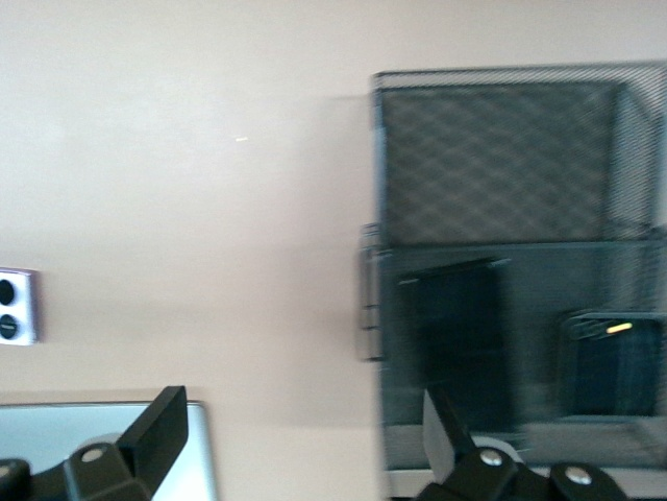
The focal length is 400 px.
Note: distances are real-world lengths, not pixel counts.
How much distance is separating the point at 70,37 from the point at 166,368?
1.199ft

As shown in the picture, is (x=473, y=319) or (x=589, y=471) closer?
(x=589, y=471)

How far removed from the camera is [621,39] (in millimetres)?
383

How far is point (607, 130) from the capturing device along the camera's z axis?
0.397m

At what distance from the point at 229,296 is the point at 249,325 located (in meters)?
0.039

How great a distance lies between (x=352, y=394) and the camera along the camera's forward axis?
462 mm

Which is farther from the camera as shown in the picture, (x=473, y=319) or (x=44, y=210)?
(x=44, y=210)

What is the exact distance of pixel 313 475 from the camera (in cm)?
48.5

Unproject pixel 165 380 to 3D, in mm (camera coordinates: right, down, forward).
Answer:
(-200, 150, 469)

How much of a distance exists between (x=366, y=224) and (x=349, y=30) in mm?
191

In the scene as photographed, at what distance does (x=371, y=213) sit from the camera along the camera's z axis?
0.423 m

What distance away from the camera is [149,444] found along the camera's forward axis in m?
0.117

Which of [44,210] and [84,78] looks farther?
[44,210]

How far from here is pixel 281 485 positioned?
1.606 feet

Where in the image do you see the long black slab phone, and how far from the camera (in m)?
(453, 344), 0.308 m

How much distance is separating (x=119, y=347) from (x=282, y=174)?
0.277 m

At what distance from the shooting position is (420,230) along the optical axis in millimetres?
422

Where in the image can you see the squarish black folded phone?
(610,366)

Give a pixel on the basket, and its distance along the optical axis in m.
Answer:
(490, 158), 0.406 m

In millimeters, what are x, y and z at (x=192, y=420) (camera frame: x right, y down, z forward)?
(-168, 196, 469)
